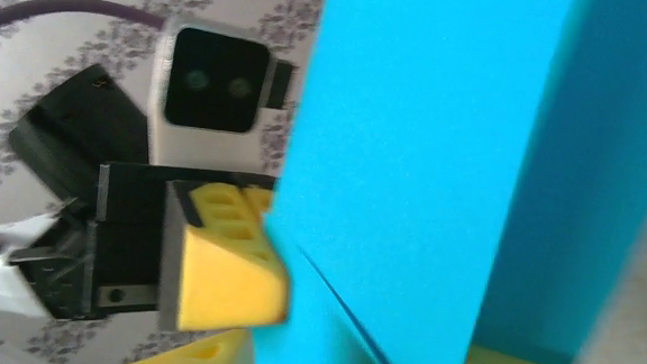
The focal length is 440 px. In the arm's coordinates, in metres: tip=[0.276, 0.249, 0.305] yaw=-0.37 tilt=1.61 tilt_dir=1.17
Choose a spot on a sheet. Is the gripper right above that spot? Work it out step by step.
Sheet: at (452, 136)
Spot straight below the gripper: (339, 360)
Offset right in the image ~ 0.046 m
Offset up in the image ~ 0.002 m
Image right, in the arm's axes = (cos(yaw), sin(yaw)) = (cos(-0.37), sin(-0.37)) = (0.932, -0.362)
Image up, in the arm's axes = (-sin(yaw), cos(yaw)) = (0.362, 0.932)
Move = offset right * image right + offset up * image up = 0.046 * (0.932, -0.362) + 0.002 * (0.362, 0.932) = (0.044, -0.015) m
New position = tip + move = (0.276, 0.249) + (0.044, -0.015) = (0.320, 0.234) m
Length of the move = sqrt(0.044**2 + (-0.015)**2) = 0.046 m
Lined up (within 0.02 m)? 0.046 >= 0.02, so no
